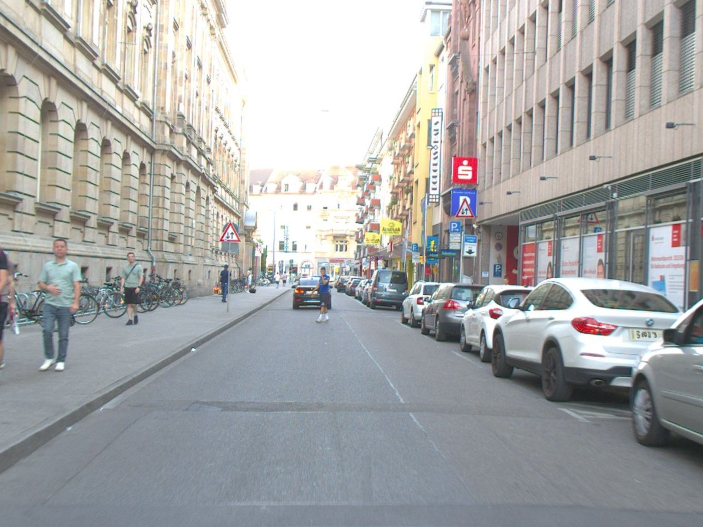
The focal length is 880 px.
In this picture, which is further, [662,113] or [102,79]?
[102,79]

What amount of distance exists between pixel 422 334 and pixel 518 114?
1306 cm

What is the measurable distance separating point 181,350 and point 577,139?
15248 mm

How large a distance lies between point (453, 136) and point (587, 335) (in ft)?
132

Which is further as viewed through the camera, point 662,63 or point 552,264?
point 552,264

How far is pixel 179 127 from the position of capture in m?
42.8

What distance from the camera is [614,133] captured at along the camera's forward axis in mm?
23521

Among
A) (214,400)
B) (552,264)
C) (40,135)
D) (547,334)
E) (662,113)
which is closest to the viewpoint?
(214,400)

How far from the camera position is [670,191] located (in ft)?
65.1

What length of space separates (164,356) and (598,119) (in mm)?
15307

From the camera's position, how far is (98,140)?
2960 cm

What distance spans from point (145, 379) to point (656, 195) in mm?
13145

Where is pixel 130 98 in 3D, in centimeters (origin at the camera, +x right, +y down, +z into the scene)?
(-856, -609, 3397)

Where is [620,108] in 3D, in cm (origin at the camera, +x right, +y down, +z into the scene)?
(721, -396, 2370)

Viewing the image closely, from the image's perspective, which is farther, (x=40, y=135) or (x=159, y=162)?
(x=159, y=162)

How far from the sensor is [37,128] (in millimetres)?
23111

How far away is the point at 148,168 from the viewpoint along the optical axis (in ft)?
127

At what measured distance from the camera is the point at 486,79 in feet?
139

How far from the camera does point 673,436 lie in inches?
334

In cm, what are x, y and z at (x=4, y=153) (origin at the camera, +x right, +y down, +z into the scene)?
(-850, -258, 2138)

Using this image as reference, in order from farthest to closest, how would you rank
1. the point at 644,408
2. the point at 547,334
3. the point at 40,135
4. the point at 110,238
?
the point at 110,238 → the point at 40,135 → the point at 547,334 → the point at 644,408

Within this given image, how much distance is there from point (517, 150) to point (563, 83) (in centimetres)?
701

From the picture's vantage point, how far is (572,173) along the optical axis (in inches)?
1076
